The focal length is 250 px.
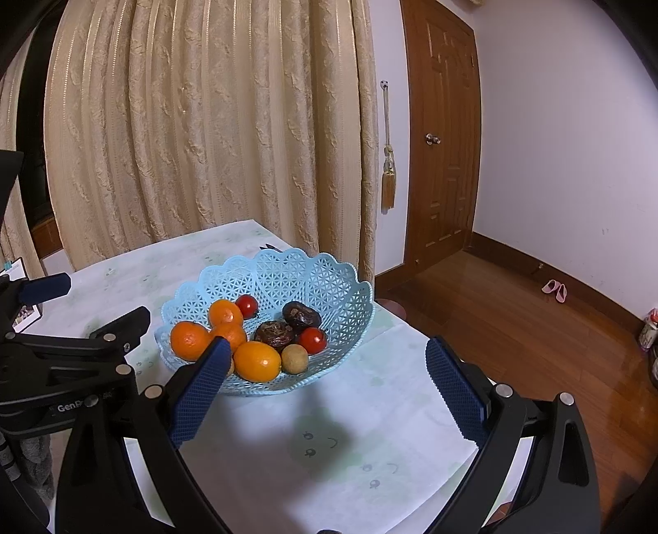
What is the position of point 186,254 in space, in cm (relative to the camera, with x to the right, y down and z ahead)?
(-28.7, -3.0, 46.7)

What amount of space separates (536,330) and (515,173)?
50.56 inches

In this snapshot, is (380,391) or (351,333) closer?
(380,391)

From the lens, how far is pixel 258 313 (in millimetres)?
292

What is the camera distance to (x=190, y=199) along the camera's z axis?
0.705 meters

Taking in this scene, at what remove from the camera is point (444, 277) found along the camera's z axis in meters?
1.782

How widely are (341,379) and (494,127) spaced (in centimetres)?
236.3

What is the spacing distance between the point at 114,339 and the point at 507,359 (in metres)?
1.519

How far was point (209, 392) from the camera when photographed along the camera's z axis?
8.3 centimetres

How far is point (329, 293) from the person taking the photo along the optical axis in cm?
29.5

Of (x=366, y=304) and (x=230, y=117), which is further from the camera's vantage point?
(x=230, y=117)

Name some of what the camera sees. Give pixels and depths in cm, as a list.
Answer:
- door (446,136): 142.0 cm

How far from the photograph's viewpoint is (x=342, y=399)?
19.5 centimetres

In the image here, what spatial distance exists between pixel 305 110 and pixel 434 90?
1.061m

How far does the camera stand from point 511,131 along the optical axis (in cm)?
143.7

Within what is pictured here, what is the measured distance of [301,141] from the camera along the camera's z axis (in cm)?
79.0

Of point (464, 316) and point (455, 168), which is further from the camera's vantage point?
point (455, 168)

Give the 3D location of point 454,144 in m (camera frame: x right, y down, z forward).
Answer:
(0.930, -0.906, 1.502)
